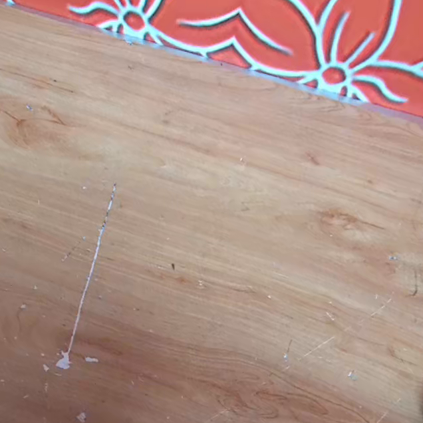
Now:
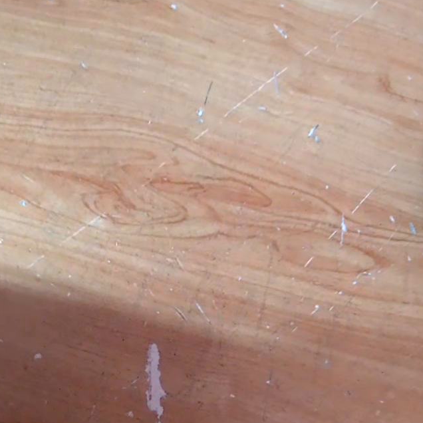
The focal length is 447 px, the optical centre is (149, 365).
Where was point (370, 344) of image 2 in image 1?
out of view
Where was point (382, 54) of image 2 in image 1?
[389, 335]
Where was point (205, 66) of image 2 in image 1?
[288, 331]
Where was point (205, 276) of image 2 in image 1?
out of view
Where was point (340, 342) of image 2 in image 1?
out of view
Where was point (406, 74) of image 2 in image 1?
[403, 347]
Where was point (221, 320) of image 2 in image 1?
out of view
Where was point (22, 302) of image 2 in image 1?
out of view
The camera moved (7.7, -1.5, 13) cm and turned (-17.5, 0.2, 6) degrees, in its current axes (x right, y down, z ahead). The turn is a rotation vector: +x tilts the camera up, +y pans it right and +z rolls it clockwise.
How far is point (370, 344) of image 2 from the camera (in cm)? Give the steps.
In image 1: out of view, so can't triangulate
Depth by eye: about 19.1 cm
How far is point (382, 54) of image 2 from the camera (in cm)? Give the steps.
In image 1: (389, 335)
Lens distortion: small, but non-square pixels can throw off triangulation
Depth by eye: about 20.8 cm
